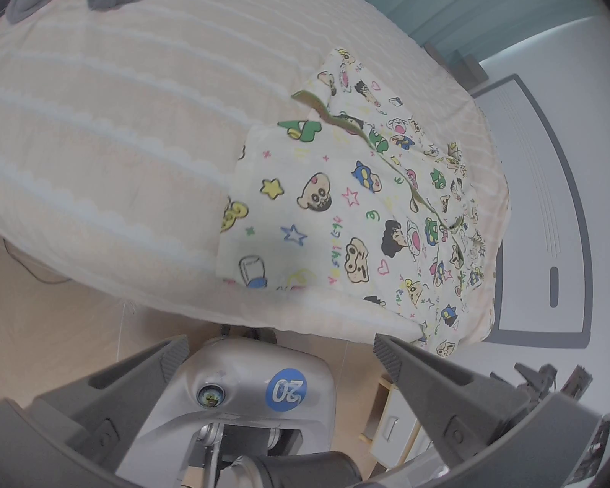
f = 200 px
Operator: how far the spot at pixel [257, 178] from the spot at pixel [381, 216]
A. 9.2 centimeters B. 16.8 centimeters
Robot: B. 16.8 centimeters
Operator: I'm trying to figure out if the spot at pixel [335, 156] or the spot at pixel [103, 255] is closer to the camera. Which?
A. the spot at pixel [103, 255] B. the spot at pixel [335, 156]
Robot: A. the spot at pixel [103, 255]
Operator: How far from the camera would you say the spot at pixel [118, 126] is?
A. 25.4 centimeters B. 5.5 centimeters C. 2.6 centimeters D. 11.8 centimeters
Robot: D. 11.8 centimeters
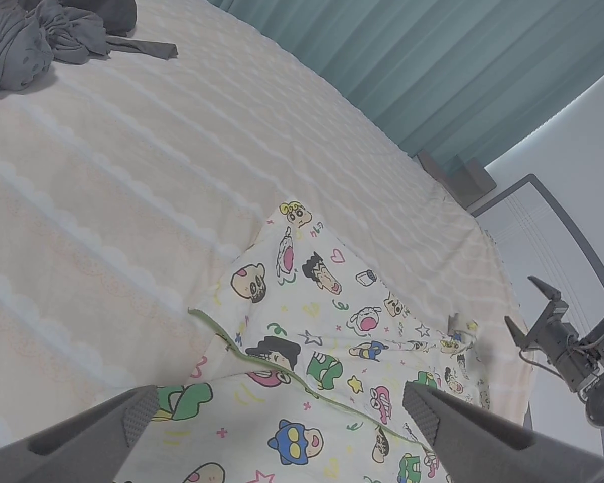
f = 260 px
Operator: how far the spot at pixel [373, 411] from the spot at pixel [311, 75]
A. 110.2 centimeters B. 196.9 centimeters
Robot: A. 110.2 centimeters
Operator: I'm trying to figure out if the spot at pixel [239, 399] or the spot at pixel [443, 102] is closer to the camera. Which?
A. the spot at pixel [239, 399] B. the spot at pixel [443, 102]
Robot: A. the spot at pixel [239, 399]
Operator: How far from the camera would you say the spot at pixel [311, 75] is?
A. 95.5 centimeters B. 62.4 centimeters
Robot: A. 95.5 centimeters
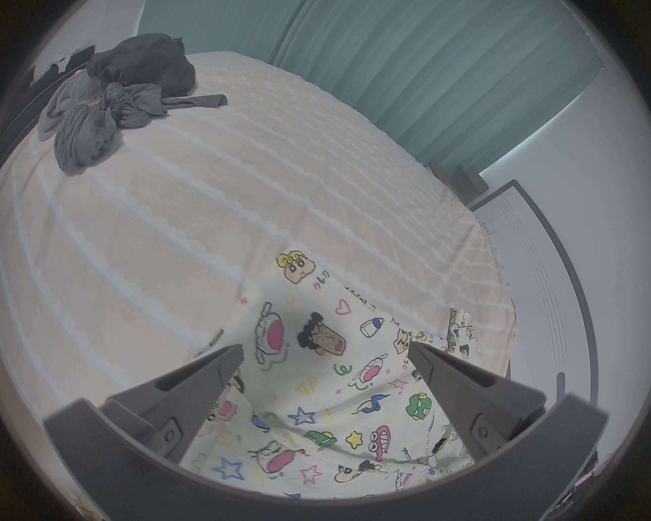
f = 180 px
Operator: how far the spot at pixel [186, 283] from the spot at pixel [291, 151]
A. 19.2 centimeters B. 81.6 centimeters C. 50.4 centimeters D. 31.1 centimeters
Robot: D. 31.1 centimeters
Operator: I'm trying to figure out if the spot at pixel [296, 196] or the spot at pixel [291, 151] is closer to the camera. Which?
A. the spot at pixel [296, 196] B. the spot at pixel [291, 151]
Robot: A. the spot at pixel [296, 196]
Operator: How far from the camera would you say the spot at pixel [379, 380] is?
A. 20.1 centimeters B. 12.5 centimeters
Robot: A. 20.1 centimeters
